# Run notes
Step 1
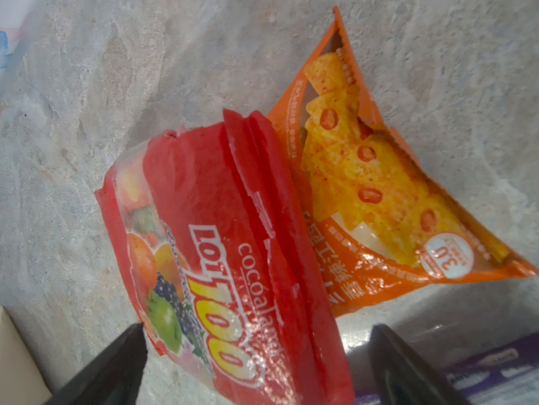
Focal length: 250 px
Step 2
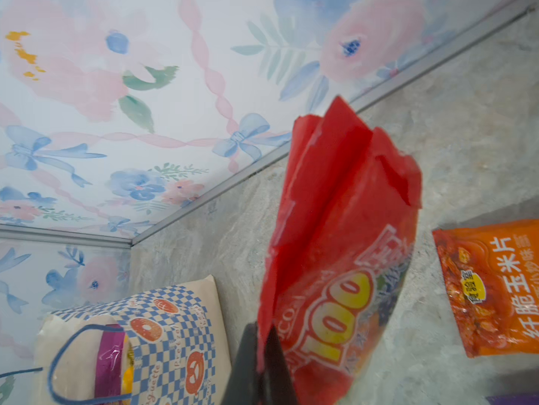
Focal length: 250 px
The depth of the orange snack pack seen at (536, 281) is 9.9 inches.
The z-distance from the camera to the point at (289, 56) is 14.9 inches.
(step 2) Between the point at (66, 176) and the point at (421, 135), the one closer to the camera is the point at (421, 135).
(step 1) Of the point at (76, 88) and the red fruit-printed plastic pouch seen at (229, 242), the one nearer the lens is the red fruit-printed plastic pouch seen at (229, 242).
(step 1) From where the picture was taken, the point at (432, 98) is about 5.2 inches away.
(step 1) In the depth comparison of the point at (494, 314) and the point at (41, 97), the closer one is the point at (494, 314).
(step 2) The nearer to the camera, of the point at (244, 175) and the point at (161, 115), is the point at (161, 115).
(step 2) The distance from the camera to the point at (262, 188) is 21.8 inches.
